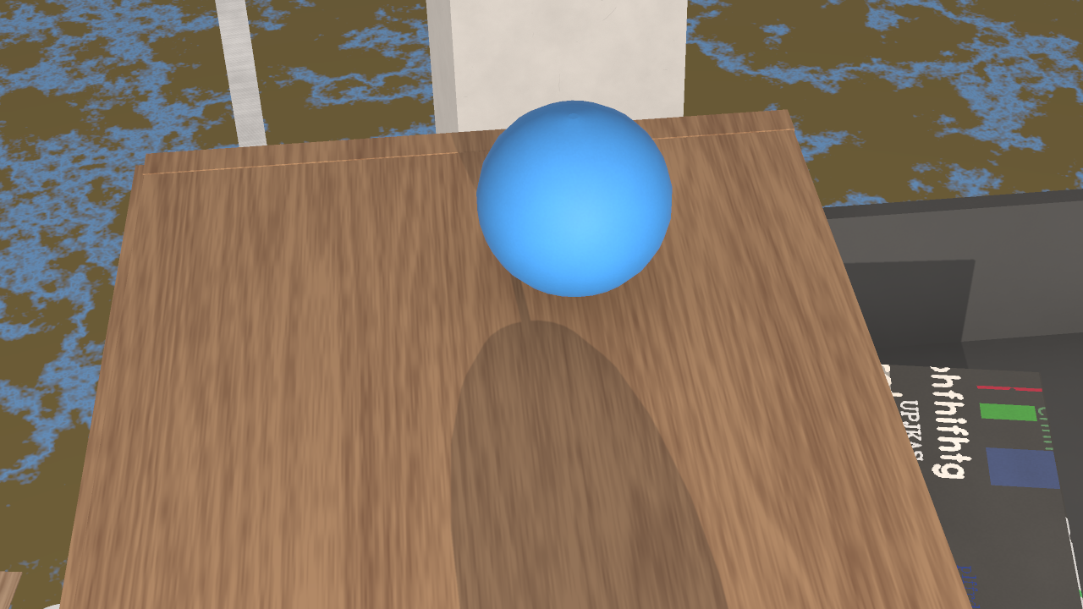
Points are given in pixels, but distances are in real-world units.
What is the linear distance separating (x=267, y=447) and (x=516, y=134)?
0.427ft

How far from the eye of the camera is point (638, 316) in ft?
1.892

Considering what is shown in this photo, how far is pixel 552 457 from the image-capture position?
52.5cm

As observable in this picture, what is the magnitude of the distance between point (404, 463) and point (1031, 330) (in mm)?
321

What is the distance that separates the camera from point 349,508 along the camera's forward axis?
0.509 m

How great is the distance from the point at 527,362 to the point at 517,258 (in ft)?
0.114

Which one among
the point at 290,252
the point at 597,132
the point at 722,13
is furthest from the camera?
the point at 722,13

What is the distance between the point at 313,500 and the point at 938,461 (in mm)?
207

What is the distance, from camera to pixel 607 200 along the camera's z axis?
0.542 meters

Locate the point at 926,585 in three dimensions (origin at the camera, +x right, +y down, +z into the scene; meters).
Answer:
(0.110, 0.080, 0.481)

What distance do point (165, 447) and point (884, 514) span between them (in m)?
0.224

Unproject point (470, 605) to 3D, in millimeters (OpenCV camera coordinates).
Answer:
(-20, 86, 479)

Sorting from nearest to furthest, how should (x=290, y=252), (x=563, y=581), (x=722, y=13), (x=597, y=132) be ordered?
(x=563, y=581), (x=597, y=132), (x=290, y=252), (x=722, y=13)

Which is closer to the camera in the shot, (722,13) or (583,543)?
(583,543)

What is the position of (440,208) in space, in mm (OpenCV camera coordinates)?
(-38, -36, 628)

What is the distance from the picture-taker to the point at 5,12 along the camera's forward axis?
2.955m

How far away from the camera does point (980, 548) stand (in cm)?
52.9

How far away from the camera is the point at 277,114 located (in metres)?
2.677

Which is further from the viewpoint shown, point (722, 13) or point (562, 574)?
point (722, 13)

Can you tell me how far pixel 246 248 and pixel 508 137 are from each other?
0.115 metres

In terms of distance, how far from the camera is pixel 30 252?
94.88 inches

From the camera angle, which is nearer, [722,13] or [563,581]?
[563,581]

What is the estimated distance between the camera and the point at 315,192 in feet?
2.094
